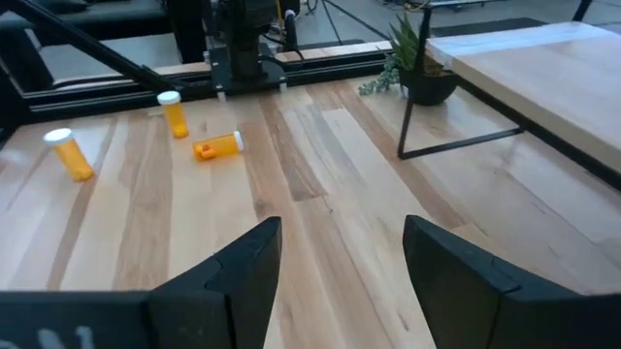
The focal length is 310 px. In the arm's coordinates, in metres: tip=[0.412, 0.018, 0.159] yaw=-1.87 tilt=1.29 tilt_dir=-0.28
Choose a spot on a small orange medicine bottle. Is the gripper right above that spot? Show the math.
Small orange medicine bottle: at (59, 139)
Going straight down, the gripper lands: below the picture
Offset right in the picture ≈ -0.300 m
Offset up in the picture ≈ 0.225 m
Picture right, in the arm's axes = (cos(yaw), sin(yaw)) = (cos(-1.87), sin(-1.87)) = (-0.295, -0.956)
Picture up, in the arm's axes = (-sin(yaw), cos(yaw)) = (0.956, -0.295)
Move = offset right × picture right + offset up × picture up = -0.300 × (-0.295, -0.956) + 0.225 × (0.956, -0.295) = (0.304, 0.220) m
Goal = tip + move = (0.412, 0.018) + (0.304, 0.220) = (0.716, 0.238) m
Distance to move = √(0.304² + 0.220²) = 0.375 m
Lined up (within 0.02 m)? 0.375 ≥ 0.02, so no
